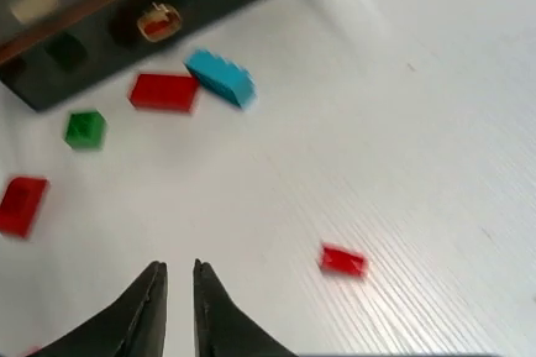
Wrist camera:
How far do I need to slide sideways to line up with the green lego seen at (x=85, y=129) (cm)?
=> left 10.8cm
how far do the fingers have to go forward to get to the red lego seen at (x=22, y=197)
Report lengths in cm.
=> about 22.8cm
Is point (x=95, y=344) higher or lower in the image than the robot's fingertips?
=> lower
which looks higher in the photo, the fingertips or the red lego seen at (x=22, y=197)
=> the red lego seen at (x=22, y=197)
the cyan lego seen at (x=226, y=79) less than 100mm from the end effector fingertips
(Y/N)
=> N
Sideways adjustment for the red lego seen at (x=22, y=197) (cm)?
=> left 16.6cm
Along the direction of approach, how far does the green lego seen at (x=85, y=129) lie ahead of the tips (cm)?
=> about 28.6cm
